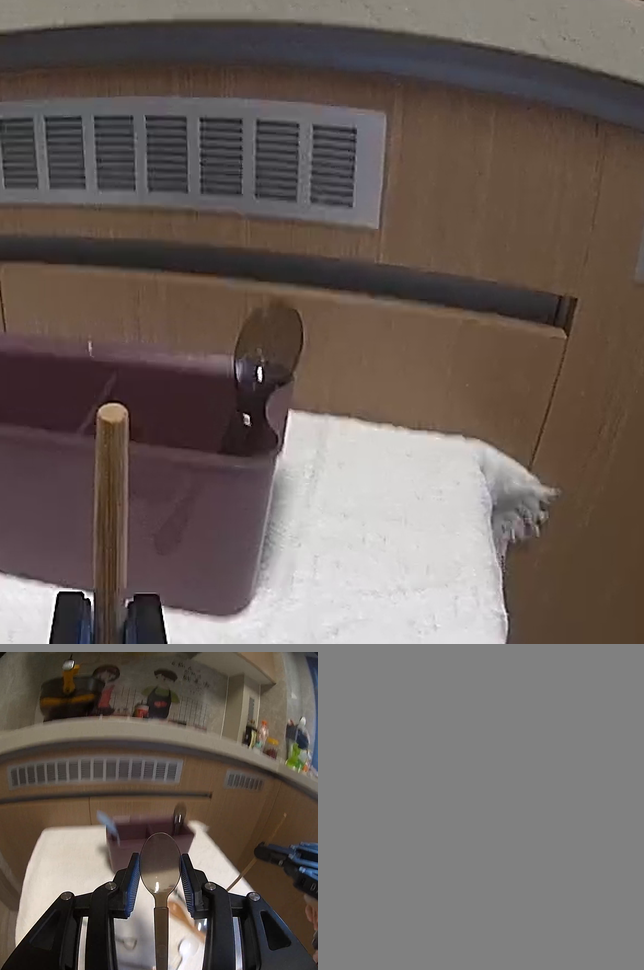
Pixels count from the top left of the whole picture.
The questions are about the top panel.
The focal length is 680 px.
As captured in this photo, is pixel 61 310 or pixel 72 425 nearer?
pixel 72 425

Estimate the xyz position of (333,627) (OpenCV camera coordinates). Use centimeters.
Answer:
(1.2, 15.6, 32.7)

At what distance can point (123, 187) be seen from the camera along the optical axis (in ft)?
1.501

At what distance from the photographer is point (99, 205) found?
1.520ft

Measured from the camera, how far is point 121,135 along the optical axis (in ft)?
1.451

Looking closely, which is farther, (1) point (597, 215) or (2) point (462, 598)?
(1) point (597, 215)

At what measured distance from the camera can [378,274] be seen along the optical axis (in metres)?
0.484

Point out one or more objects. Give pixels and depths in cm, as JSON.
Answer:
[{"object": "chopstick", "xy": [110, 528], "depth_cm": 10.5}]

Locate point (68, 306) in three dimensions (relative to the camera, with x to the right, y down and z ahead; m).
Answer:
(-0.195, -0.015, 0.500)

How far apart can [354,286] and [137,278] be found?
0.159m

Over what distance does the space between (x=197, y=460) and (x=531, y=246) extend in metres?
0.292

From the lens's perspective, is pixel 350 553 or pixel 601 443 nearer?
pixel 350 553

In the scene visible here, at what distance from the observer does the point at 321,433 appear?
0.490 meters

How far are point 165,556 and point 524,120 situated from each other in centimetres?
34.8

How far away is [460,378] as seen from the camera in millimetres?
498

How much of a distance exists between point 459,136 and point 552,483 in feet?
0.919

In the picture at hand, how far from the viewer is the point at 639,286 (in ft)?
1.506

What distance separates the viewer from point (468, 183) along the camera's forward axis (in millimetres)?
444
